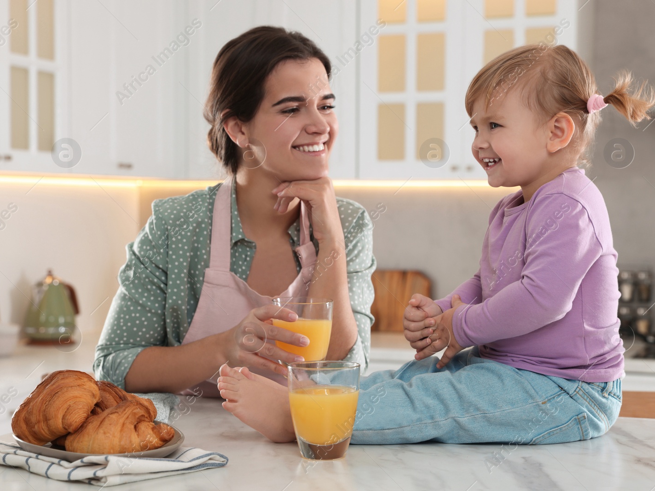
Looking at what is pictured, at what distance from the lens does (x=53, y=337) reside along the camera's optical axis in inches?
100

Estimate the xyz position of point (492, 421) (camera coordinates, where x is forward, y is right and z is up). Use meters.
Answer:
(0.85, 0.21, -0.22)

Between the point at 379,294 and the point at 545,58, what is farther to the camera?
the point at 379,294

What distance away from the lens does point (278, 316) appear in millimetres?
1009

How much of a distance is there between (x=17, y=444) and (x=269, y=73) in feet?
2.92

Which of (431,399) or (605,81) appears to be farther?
(605,81)

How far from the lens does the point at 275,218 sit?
149 cm

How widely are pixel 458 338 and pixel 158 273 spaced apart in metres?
0.66

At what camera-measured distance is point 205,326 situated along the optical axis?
52.9 inches

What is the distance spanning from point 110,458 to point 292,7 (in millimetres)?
2407

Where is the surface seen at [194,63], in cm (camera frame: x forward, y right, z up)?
(290, -57, 79)

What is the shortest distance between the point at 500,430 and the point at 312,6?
7.49 feet

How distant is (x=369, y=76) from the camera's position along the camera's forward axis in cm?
280

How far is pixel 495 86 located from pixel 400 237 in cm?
213

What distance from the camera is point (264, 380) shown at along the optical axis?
91cm

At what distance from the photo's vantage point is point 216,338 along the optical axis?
3.86 ft

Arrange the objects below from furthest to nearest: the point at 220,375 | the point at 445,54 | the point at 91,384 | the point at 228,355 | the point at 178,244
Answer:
the point at 445,54 → the point at 178,244 → the point at 228,355 → the point at 220,375 → the point at 91,384

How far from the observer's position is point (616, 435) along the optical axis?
2.96ft

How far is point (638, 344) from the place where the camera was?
2541mm

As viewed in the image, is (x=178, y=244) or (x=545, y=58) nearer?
(x=545, y=58)

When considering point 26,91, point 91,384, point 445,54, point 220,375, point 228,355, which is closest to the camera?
point 91,384

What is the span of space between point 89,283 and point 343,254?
6.48ft

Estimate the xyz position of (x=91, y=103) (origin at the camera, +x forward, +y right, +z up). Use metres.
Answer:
(2.51, -0.87, 0.53)
